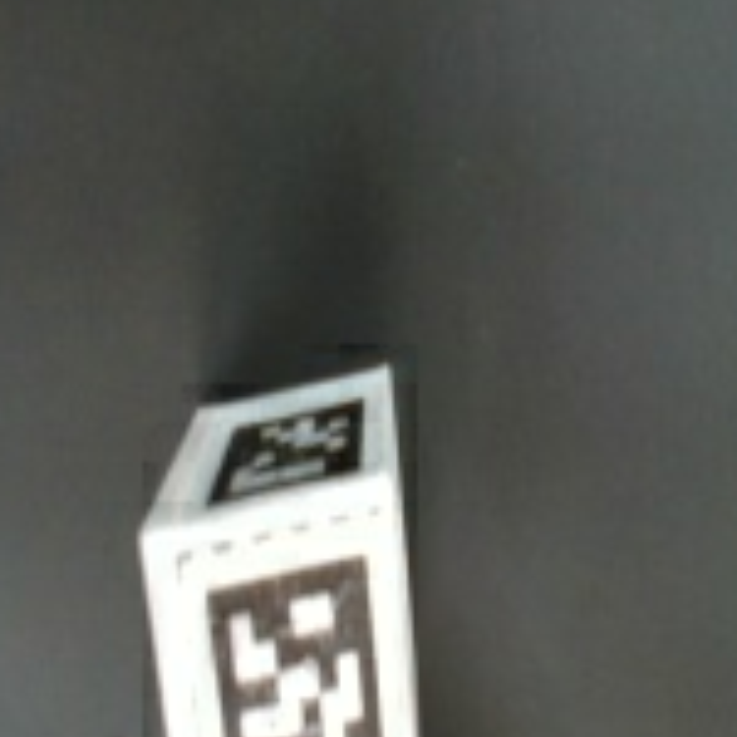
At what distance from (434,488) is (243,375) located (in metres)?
0.03

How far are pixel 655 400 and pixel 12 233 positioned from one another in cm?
9.9

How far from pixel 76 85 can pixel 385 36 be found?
4.5cm

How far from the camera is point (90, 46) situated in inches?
4.56

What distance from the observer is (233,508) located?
0.10 metres

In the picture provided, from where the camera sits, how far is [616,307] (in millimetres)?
119

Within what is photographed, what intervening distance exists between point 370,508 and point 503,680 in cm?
4.6

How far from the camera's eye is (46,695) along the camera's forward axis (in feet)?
0.43

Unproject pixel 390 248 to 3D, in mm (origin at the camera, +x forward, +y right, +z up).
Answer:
(119, 3, 10)

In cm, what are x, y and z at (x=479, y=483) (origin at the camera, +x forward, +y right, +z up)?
(12.4, 1.8, -1.0)

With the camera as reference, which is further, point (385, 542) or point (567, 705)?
point (567, 705)

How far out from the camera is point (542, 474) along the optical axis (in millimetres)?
123

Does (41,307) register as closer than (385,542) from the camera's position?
No

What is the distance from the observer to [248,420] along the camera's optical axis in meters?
0.12

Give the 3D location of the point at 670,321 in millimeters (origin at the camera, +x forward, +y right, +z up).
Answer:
(119, 47, 4)

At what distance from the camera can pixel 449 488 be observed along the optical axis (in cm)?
12.4

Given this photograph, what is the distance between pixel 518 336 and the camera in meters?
0.12

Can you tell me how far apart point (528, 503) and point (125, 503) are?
0.06 m

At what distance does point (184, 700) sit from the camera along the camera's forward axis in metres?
0.10

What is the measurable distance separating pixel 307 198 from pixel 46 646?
0.06 meters
